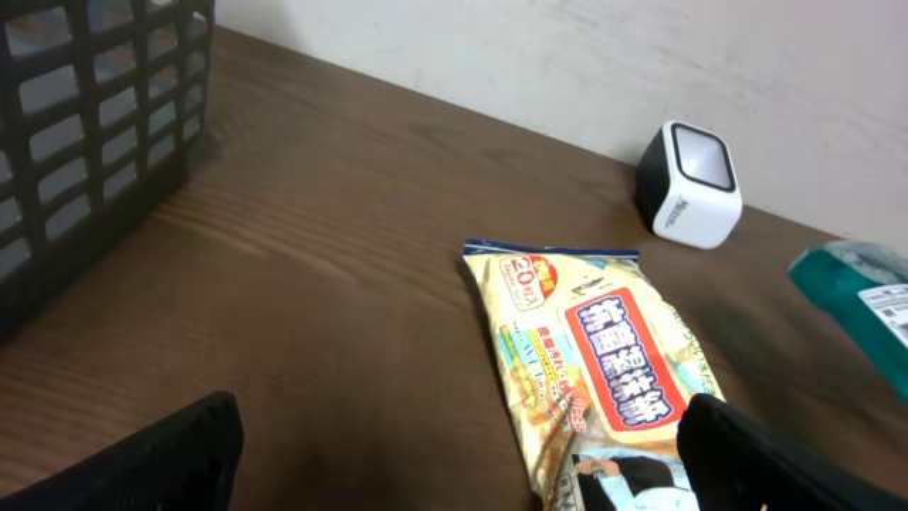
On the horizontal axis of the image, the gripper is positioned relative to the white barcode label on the left.
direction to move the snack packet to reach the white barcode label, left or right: right
